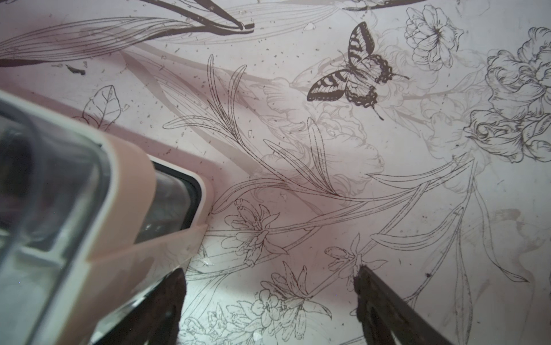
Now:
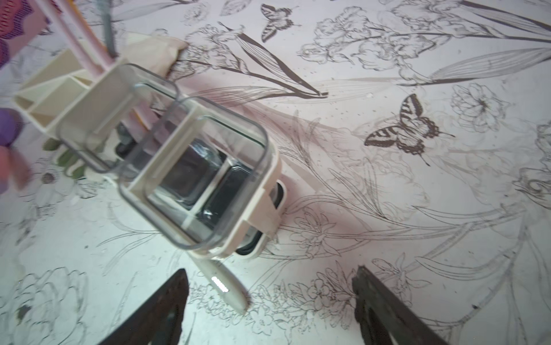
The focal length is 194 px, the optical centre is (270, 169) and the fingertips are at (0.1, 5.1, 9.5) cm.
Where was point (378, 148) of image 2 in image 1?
[324, 103]
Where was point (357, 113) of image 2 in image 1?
[295, 55]
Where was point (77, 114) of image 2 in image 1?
out of view
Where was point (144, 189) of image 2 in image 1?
out of view
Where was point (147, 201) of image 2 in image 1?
out of view
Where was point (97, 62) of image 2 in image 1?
out of view
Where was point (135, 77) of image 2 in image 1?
out of view
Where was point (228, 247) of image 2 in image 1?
out of view
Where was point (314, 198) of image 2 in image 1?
[248, 185]
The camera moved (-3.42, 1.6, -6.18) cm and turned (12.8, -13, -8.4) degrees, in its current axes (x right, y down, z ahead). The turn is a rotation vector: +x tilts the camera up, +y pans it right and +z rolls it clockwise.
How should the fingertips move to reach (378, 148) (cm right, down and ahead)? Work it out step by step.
Same point in image 1: (324, 103)
Lens distortion: small
Without the rotation = (324, 103) rotated by (-12.8, 13, 8.4) degrees = (378, 157)
Shift in y = 157 − 148 = 9 px, too small to triangulate
Depth ≈ 22.0 cm
Right of the camera ≈ 12.3 cm
Down from the camera ≈ -2.2 cm
From the fingertips = (right, down, depth) − fingertips = (12.3, -2.2, 22.0) − (0.1, 5.1, 9.5) = (12.2, -7.3, 12.5) cm
Would closing now pinch that exact spot? no
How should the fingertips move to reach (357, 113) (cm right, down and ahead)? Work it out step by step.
Same point in image 1: (295, 55)
Lens distortion: small
Without the rotation = (295, 55) rotated by (-12.8, 13, 8.4) degrees = (350, 110)
Shift in x = 350 − 357 = -7 px, too small to triangulate
Depth ≈ 24.1 cm
Right of the camera ≈ 10.8 cm
Down from the camera ≈ -6.4 cm
From the fingertips = (right, down, depth) − fingertips = (10.8, -6.4, 24.1) − (0.1, 5.1, 9.5) = (10.7, -11.5, 14.6) cm
Would closing now pinch that exact spot? no
